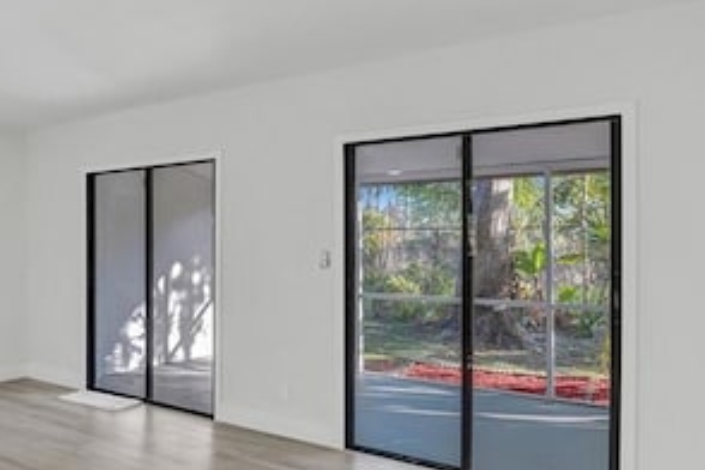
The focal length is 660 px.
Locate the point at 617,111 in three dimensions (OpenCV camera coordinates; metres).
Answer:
(1.29, -0.63, 3.88)

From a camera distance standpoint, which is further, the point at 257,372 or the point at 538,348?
the point at 538,348

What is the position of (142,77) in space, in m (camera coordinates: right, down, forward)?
(-1.50, -1.12, 4.54)

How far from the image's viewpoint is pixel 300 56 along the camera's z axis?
4321 millimetres

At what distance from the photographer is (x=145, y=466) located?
3934 mm

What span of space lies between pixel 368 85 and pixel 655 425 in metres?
2.52

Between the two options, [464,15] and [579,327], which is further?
[579,327]

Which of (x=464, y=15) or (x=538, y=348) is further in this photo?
(x=538, y=348)

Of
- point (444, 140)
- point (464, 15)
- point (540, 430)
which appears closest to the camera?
point (464, 15)

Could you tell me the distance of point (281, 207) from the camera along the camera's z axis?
4855 millimetres

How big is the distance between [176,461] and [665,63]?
137 inches

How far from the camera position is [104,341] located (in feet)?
19.8

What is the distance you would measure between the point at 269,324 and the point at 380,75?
190 centimetres

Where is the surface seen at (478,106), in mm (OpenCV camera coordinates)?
(676, -751, 4230)

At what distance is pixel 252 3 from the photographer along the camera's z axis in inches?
130

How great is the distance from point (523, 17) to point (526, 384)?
345 cm

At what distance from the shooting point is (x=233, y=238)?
504cm

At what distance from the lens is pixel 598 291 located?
495cm

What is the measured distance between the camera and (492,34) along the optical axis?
4134 millimetres

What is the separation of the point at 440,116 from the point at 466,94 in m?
0.19

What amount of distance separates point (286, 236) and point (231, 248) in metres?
0.51

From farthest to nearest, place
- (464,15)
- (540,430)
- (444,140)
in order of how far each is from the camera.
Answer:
(540,430) > (444,140) > (464,15)

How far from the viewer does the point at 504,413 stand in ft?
19.0
